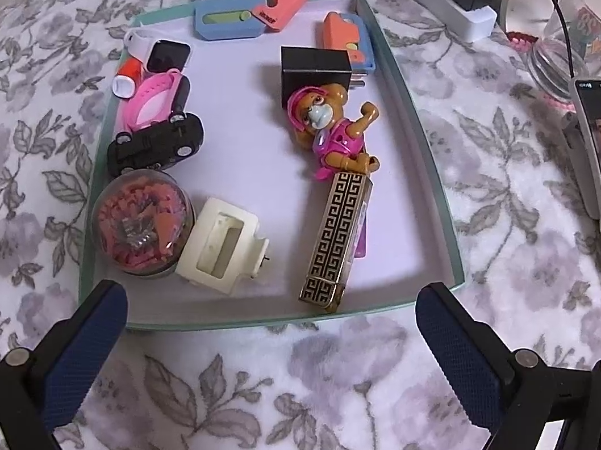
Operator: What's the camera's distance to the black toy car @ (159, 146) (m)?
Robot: approximately 0.239 m
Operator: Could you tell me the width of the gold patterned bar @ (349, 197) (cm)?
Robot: approximately 2.3 cm
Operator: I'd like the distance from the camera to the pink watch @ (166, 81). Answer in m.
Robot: approximately 0.287 m
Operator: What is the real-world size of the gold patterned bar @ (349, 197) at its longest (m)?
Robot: approximately 0.080 m
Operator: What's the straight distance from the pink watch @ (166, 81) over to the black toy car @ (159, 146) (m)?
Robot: approximately 0.079 m
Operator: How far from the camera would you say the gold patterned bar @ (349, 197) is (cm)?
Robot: approximately 19.8 cm
